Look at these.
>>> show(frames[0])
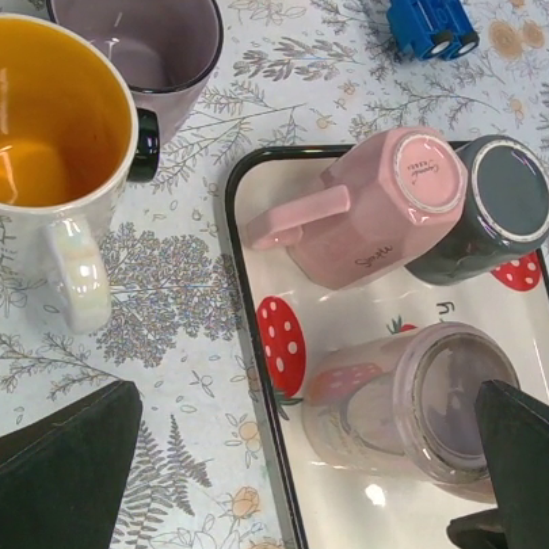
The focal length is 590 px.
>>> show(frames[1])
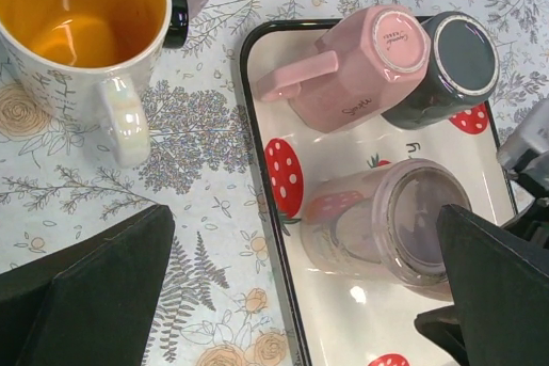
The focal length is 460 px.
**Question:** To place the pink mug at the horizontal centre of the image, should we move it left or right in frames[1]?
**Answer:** Left.

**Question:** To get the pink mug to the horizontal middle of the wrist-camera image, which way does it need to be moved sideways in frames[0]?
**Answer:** Left.

